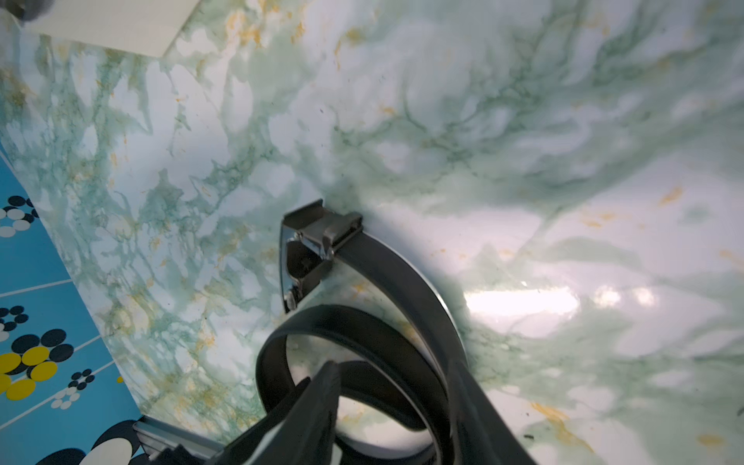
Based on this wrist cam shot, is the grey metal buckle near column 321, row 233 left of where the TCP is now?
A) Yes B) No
A
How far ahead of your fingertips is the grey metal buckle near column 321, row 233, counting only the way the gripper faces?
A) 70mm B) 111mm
A
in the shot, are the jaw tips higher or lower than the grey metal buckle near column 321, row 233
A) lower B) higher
A
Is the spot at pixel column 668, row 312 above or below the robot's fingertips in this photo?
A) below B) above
B
